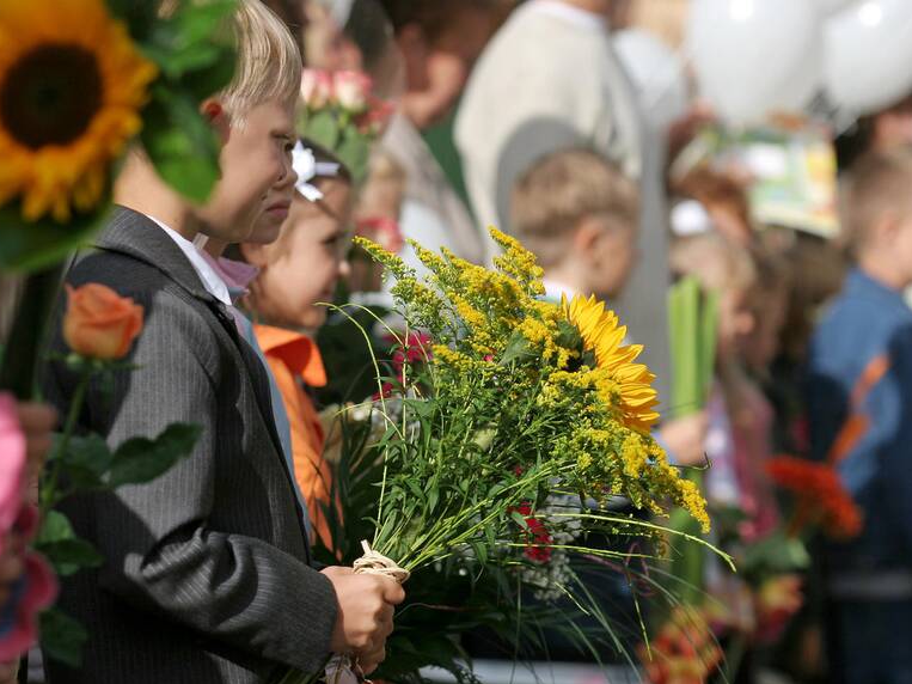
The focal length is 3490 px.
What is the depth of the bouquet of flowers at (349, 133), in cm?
667.7
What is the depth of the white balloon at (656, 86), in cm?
1127.4
